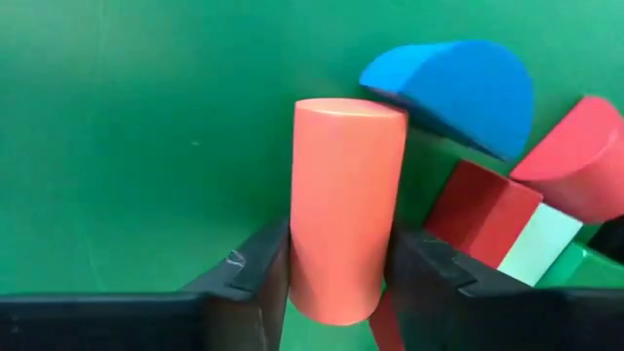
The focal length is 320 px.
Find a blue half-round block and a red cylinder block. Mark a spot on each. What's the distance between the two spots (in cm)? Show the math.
Blue half-round block: pixel (458, 93), depth: about 7.0 cm
Red cylinder block: pixel (347, 204), depth: about 7.9 cm
Gap across the image: about 3.5 cm
Depth gap = 7.9 - 7.0 = 0.9 cm
Straight-line distance = sqrt(gap across the image^2 + depth gap^2) = sqrt(3.5^2 + 0.9^2) = 3.6 cm
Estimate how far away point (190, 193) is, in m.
0.092
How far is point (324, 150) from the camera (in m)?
0.076
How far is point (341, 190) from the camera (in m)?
0.078
